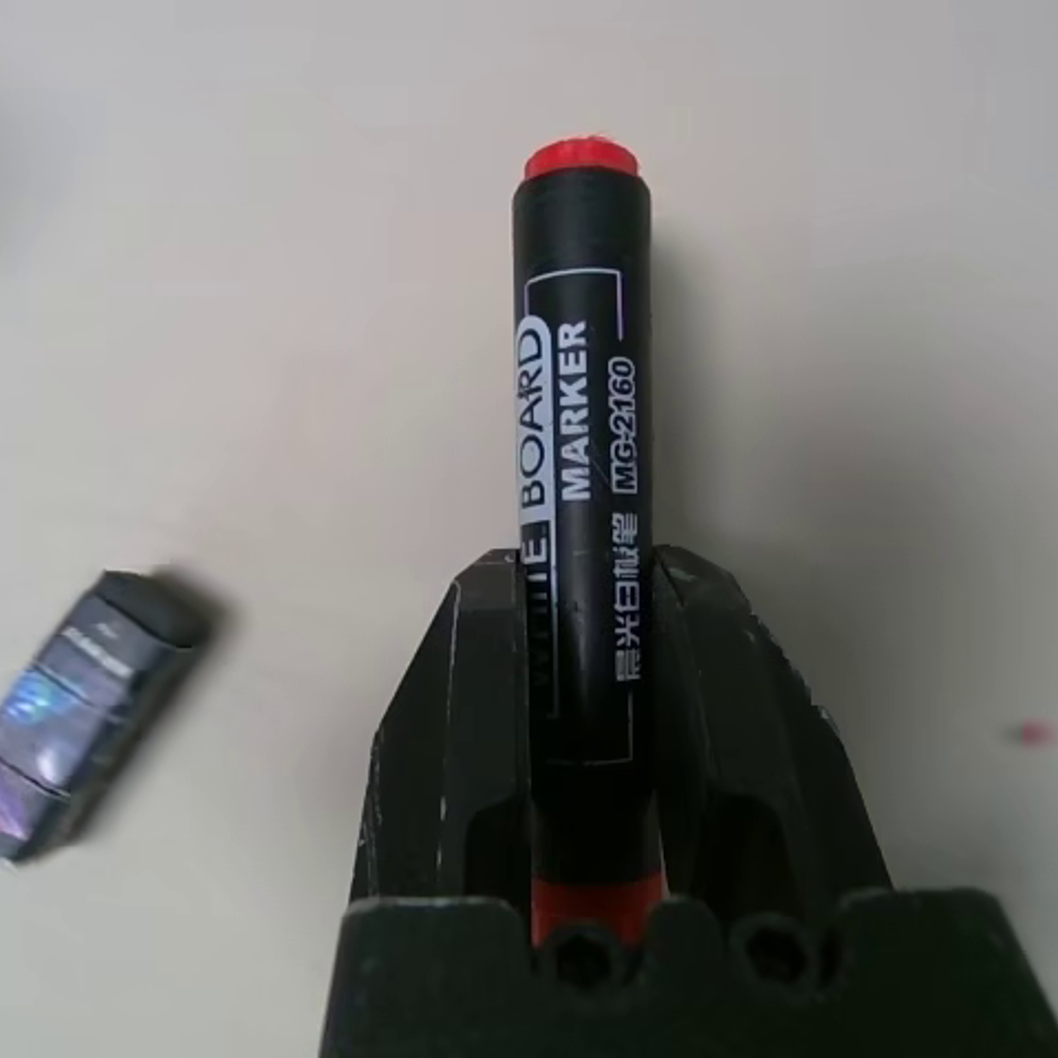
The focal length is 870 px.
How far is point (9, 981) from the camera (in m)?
0.127
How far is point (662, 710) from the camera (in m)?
0.104
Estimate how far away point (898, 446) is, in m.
0.138
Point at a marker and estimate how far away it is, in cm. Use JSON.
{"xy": [580, 199], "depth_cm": 10.9}
